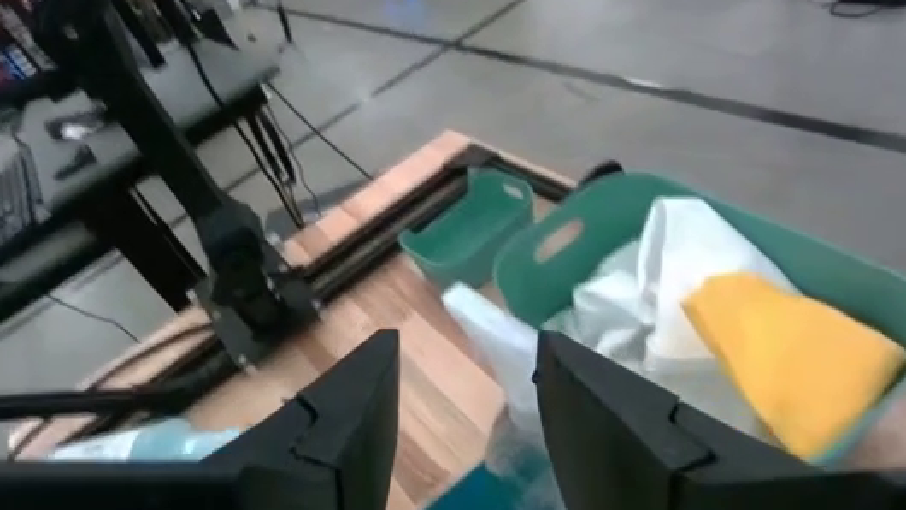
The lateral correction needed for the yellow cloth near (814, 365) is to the right.
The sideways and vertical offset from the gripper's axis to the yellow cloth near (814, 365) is 254 mm to the right and 141 mm down.
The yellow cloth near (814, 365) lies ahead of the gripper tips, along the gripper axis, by 223 mm.
